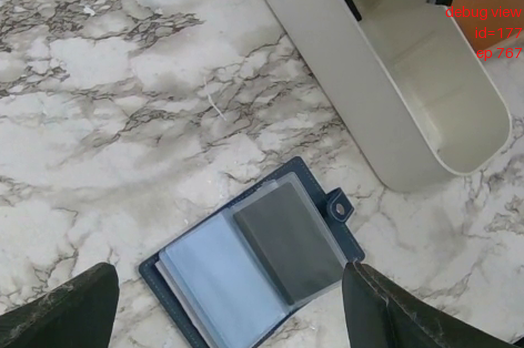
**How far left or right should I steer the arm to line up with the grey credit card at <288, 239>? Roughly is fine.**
3 cm right

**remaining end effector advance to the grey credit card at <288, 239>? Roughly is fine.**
14 cm

